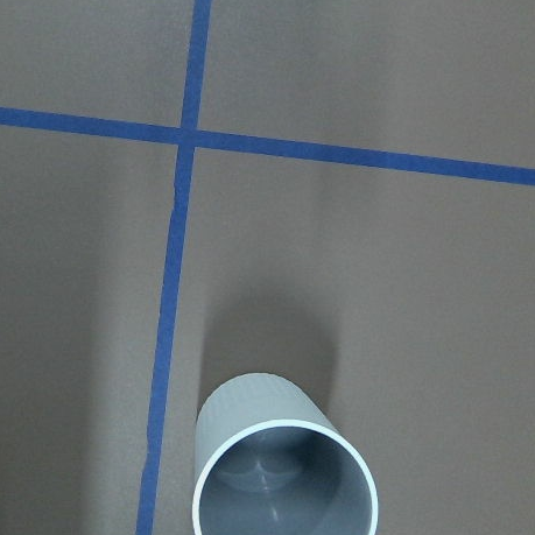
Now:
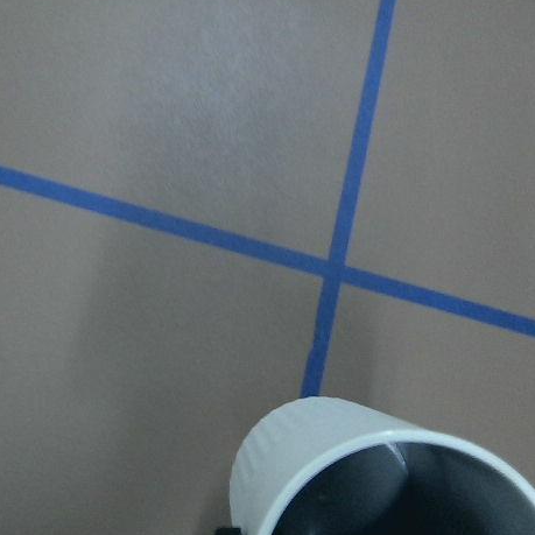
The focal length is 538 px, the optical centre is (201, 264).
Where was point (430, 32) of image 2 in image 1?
out of view
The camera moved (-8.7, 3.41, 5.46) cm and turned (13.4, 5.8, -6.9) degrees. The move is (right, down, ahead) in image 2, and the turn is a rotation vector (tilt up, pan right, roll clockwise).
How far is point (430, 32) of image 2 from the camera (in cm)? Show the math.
Same point in image 1: out of view, so can't triangulate
Estimated depth ≈ 32.0 cm
